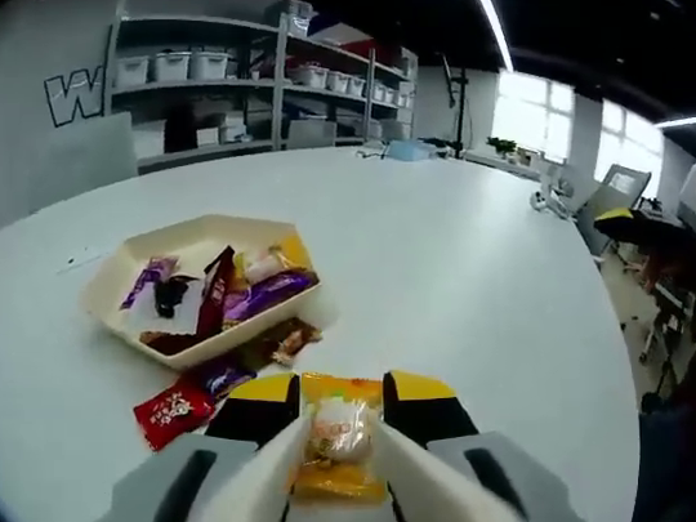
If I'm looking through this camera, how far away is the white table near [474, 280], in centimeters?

27.1 centimeters

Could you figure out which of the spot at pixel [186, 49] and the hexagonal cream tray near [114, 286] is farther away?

the spot at pixel [186, 49]

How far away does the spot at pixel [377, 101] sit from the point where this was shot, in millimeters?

3204 millimeters

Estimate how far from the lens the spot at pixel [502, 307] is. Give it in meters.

0.228 meters

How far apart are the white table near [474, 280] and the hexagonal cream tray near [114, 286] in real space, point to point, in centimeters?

35.5 centimeters

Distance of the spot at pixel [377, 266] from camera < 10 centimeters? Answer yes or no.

no

